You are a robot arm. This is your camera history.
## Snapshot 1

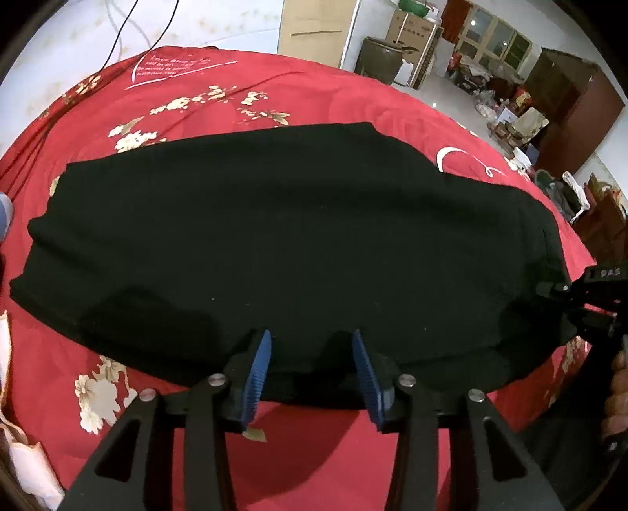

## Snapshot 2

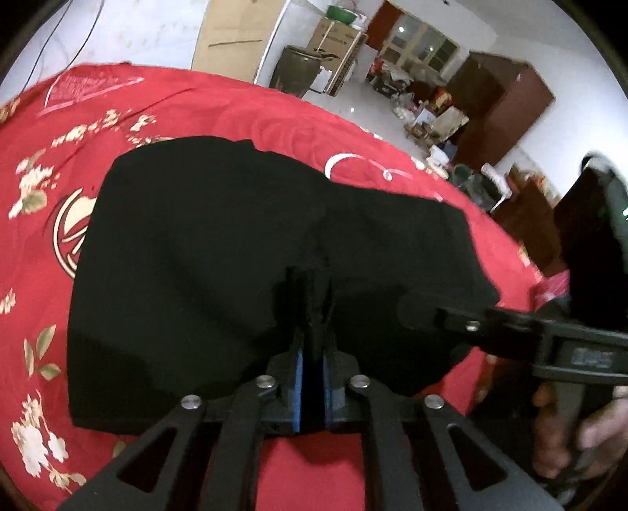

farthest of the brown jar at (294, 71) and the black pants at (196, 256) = brown jar
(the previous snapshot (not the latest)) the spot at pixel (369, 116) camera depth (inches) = 9.5
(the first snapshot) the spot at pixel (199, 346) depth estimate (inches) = 4.5
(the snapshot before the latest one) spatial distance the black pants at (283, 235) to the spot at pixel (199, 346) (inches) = 3.2
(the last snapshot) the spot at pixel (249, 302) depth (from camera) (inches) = 5.1
